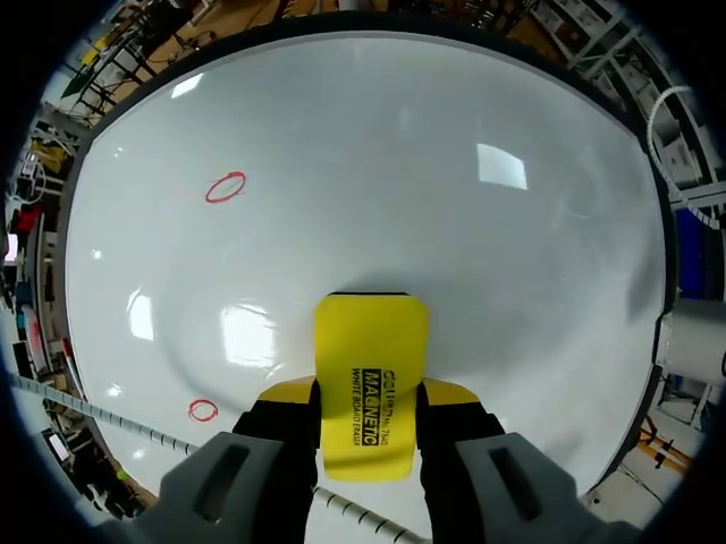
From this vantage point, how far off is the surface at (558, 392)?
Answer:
Its depth is about 0.127 metres.
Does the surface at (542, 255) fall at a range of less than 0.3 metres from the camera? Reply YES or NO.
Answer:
YES.
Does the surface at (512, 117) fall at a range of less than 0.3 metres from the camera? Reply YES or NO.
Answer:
YES.
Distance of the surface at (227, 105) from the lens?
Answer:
The camera is 0.124 metres from the surface at (227, 105).
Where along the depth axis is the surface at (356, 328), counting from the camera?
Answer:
The surface at (356, 328) sits about 0.094 metres away.
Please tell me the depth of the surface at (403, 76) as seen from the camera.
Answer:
That's 0.123 metres.
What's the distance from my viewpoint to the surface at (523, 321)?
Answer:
I'd say 0.126 metres.
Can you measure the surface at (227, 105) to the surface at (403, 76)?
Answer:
I'd say 0.134 metres.
